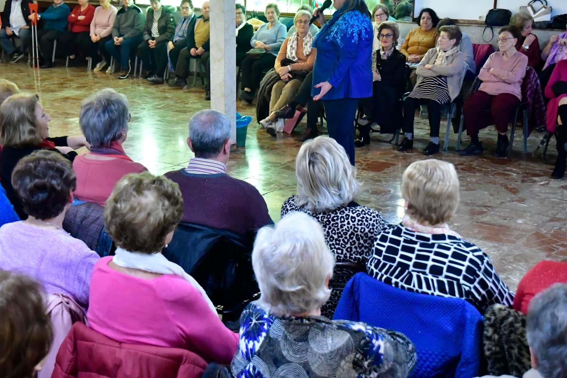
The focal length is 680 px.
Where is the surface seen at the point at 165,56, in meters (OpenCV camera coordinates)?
(-1.68, -1.89, 9.71)

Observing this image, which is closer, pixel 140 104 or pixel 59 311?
pixel 59 311

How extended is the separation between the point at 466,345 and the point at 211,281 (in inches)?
39.8

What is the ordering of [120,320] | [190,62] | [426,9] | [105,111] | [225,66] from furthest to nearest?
1. [190,62]
2. [426,9]
3. [225,66]
4. [105,111]
5. [120,320]

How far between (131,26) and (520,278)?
8293mm

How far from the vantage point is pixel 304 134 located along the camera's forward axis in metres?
6.60

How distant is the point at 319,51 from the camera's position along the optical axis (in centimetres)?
487

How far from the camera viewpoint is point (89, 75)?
10230 millimetres

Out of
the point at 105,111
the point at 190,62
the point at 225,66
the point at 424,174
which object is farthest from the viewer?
the point at 190,62

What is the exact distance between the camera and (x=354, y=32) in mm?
4670

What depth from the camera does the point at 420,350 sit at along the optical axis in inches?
74.3

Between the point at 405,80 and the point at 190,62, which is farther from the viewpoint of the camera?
the point at 190,62

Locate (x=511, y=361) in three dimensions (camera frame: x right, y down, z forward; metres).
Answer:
(0.59, 0.44, 1.77)

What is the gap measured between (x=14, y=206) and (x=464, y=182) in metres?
3.44

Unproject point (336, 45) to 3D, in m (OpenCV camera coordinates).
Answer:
(0.37, -1.00, 4.76)

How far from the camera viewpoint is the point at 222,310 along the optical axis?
8.44 feet

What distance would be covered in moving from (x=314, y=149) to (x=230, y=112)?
347 centimetres

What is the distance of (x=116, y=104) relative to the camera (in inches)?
118

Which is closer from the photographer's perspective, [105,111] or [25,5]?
[105,111]

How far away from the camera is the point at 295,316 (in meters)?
1.60

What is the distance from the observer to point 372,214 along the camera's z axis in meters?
2.44

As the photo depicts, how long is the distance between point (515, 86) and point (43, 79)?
6.66 m

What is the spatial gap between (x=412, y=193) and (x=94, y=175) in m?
1.33
